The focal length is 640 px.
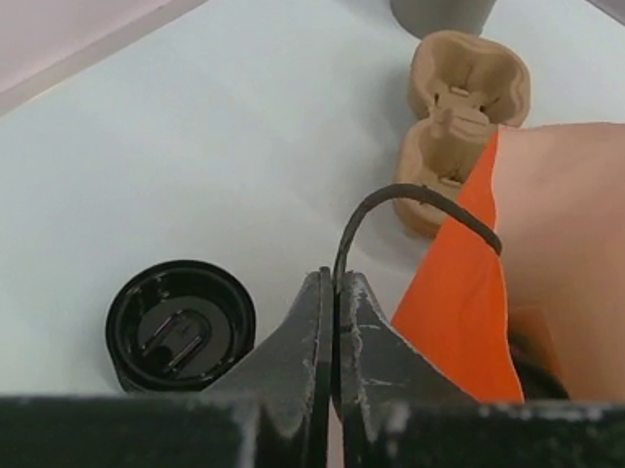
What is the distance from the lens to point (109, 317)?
1.288 ft

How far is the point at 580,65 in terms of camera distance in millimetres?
676

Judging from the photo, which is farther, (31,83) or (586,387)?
(31,83)

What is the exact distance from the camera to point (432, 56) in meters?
0.56

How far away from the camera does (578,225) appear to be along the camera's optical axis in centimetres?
34.3

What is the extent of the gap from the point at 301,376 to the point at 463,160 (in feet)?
1.52

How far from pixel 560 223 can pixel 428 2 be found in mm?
362

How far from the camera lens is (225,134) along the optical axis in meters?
0.55

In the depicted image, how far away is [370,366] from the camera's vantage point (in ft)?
0.30

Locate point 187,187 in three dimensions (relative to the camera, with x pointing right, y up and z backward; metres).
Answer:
(-0.100, 0.038, -0.521)

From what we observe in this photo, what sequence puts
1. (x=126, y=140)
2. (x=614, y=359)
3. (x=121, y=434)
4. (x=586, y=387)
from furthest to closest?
(x=126, y=140) → (x=586, y=387) → (x=614, y=359) → (x=121, y=434)

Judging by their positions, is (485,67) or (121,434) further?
(485,67)

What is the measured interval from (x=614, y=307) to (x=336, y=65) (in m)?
0.36

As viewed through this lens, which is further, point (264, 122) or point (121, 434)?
point (264, 122)

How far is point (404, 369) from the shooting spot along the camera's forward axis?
8.9 cm

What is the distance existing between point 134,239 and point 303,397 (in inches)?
17.00

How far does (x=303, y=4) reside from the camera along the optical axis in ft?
2.15

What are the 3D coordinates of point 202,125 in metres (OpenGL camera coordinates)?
(-0.095, 0.094, -0.554)

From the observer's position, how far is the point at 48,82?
0.56 meters

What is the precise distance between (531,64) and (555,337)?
354mm

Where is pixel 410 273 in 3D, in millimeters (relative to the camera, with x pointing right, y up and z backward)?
(80, -32, -511)

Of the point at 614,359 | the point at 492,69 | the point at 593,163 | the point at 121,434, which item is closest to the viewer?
the point at 121,434

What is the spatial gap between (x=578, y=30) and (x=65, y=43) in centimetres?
54.7
